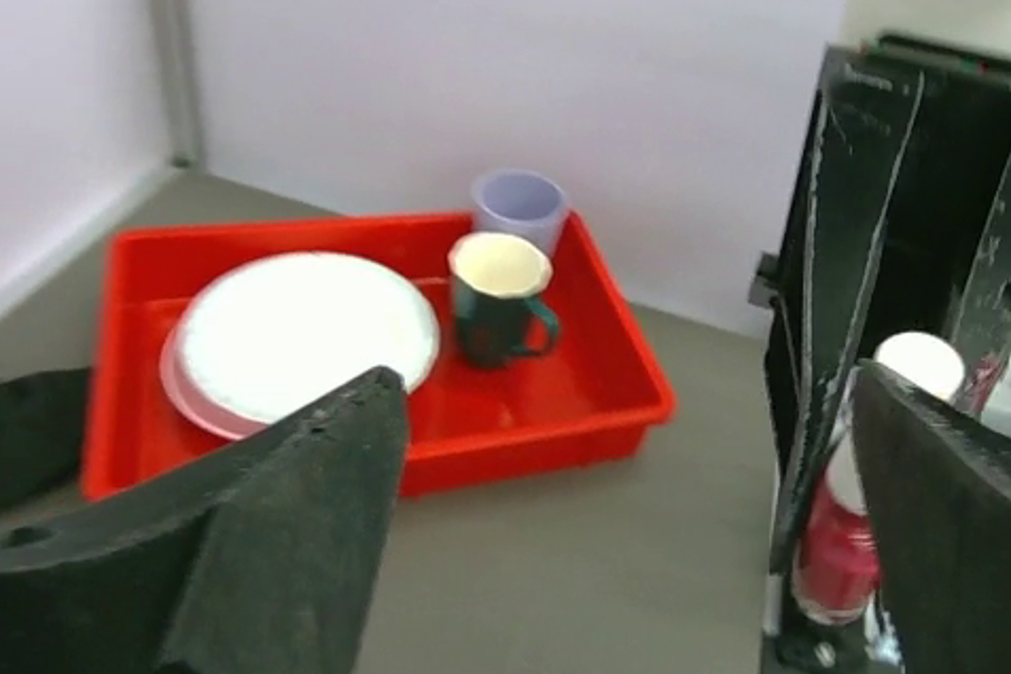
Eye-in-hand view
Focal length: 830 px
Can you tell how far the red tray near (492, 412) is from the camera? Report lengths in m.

0.756 m

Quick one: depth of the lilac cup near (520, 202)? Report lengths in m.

0.828 m

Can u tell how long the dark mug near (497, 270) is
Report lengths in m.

0.115 m

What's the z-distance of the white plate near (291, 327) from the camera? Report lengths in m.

0.736 m

